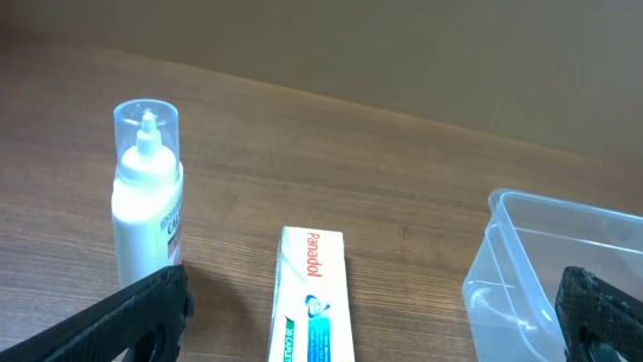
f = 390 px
Q: Which word, right or left, makes 'the bottle @ (147, 188) is not to the ___ of the gripper' true from the camera's view?
1: right
2: left
A: 1
Q: One statement says the bottle @ (147, 188) is right of the image centre; another says it is left. Which should be rejected, the second or the first?
1: the first
2: the second
A: 1
